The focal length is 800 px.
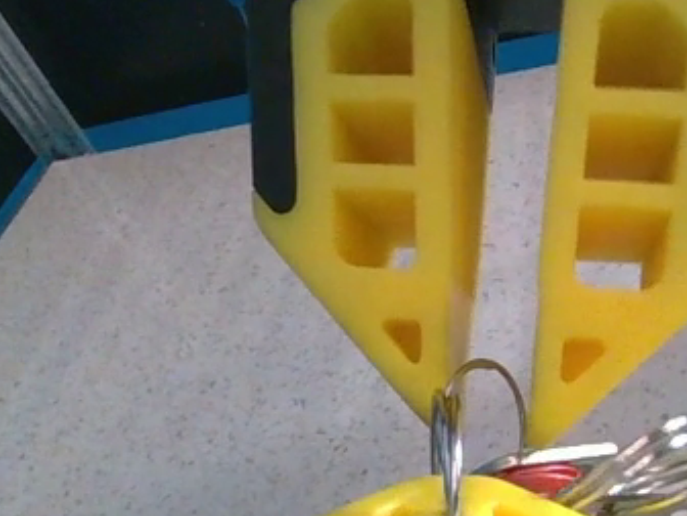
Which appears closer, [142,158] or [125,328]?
[125,328]

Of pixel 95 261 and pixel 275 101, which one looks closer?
pixel 275 101

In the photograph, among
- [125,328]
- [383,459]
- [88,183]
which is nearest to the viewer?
[383,459]

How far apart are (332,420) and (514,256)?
15.0 cm

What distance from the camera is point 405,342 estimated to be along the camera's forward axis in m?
0.11

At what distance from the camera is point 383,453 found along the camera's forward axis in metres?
0.43

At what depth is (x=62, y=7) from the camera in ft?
2.50

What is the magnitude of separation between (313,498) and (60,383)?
22.9 cm

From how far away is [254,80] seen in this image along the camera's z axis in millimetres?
104

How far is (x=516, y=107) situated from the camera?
0.60 metres

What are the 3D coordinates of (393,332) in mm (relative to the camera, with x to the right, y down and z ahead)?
(7, 10, 105)

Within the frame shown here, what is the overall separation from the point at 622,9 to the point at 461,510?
0.06 m

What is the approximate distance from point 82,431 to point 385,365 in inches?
18.15

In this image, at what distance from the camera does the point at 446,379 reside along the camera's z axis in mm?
104

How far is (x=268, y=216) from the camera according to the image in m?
0.10

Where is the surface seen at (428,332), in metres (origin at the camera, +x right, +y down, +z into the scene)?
(0.011, 0.010, 0.103)

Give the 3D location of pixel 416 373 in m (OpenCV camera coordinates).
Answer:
(0.010, 0.015, 0.104)

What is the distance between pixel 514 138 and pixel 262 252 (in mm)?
202

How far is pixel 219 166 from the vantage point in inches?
27.35

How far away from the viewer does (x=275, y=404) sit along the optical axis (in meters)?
0.48

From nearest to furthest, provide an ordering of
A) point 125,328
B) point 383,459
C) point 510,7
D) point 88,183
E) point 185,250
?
point 510,7
point 383,459
point 125,328
point 185,250
point 88,183

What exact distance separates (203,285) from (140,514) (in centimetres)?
17.6
